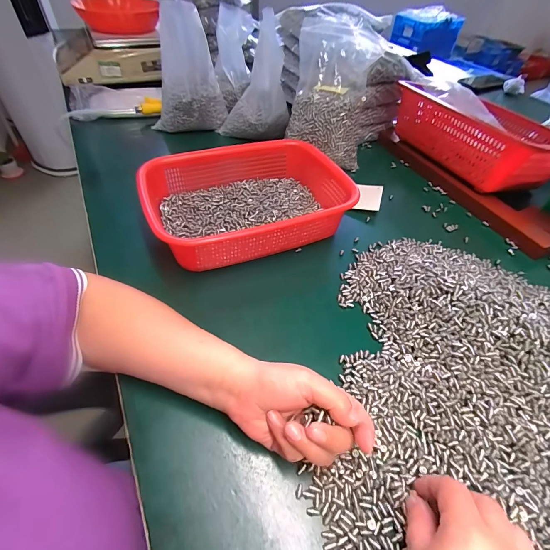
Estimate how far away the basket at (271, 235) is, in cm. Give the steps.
Edge pixels: (146, 220), (352, 180)
Physical size ≈ 31.7 cm
Apparent size = √((352 - 146)² + (220 - 180)²) = 210 px
Focal length ≈ 310 px
Distance = focal length × physical size / apparent size = 310 × 31.7 / 210 = 46.8 cm
